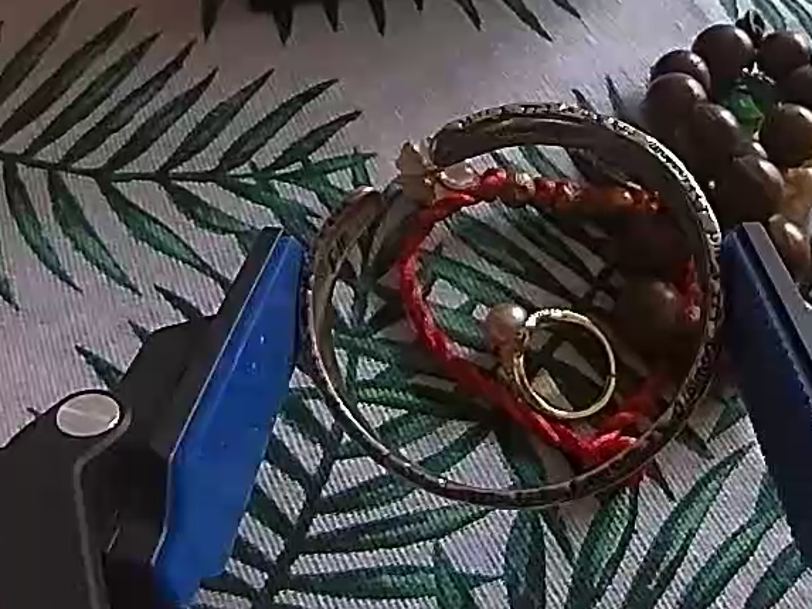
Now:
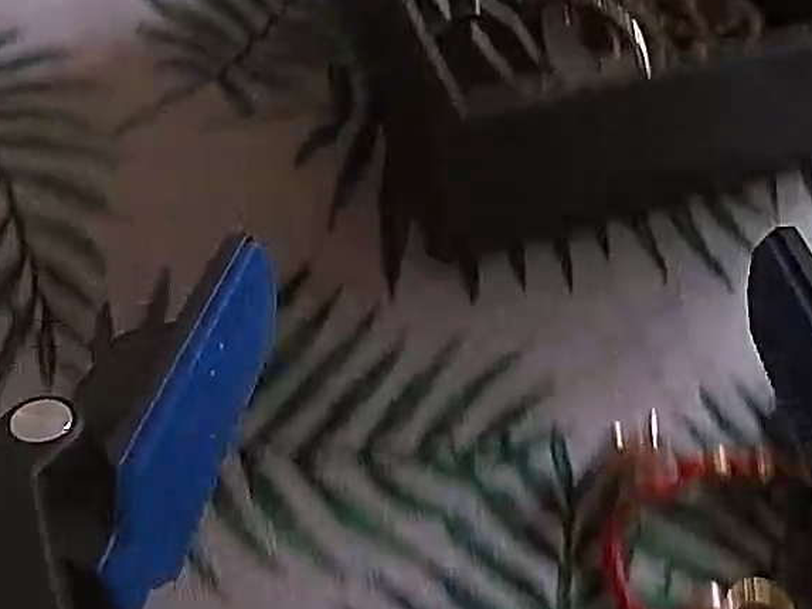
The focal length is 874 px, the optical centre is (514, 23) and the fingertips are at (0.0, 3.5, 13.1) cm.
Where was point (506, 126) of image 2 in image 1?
out of view
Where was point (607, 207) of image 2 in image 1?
out of view
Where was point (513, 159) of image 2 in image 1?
out of view
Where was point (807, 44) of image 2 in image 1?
out of view
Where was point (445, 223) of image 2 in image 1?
out of view
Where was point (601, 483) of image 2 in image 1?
[400, 202]
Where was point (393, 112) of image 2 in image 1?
out of view
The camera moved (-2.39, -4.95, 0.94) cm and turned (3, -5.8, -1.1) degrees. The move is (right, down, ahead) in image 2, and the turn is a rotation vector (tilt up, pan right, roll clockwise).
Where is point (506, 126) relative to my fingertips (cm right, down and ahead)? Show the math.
Match in image 1: out of view, so can't triangulate
Depth by eye ≈ 16.5 cm
Right of the camera = (x - centre x) · depth / focal length = (506 - 514) · 16.5 / 874 = -0.2 cm
Down from the camera = (y - centre y) · depth / focal length = (126 - 23) · 16.5 / 874 = 1.9 cm
Offset = (right, down, depth) - fingertips = (-0.2, 1.9, 16.5) - (0.0, 3.5, 13.1) = (-0.2, -1.6, 3.4) cm
Between the fingers? no
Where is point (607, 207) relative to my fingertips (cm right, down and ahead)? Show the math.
Match in image 1: out of view, so can't triangulate
Depth by eye ≈ 20.4 cm
Right of the camera = (x - centre x) · depth / focal length = (607 - 514) · 20.4 / 874 = 2.2 cm
Down from the camera = (y - centre y) · depth / focal length = (207 - 23) · 20.4 / 874 = 4.3 cm
Offset = (right, down, depth) - fingertips = (2.2, 4.3, 20.4) - (0.0, 3.5, 13.1) = (2.2, 0.8, 7.3) cm
Between the fingers? no
